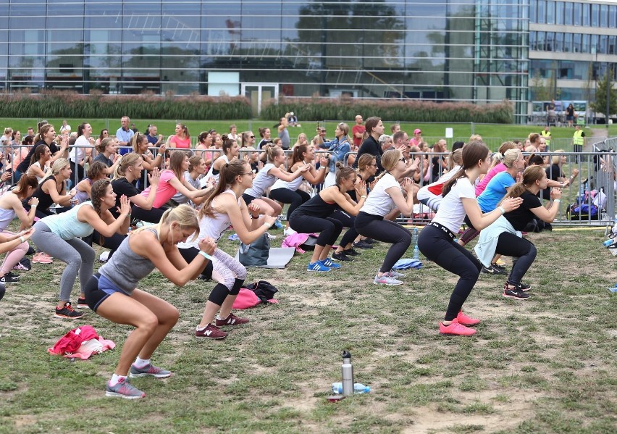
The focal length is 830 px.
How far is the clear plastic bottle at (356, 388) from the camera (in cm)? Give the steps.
Edges: (331, 388), (370, 388)
Real span ≈ 30.2 cm
Span in pixels = 370 − 331 = 39 px
Distance from the camera = focal length × real span / span in pixels = 830 × 30.2 / 39 = 642.7 cm
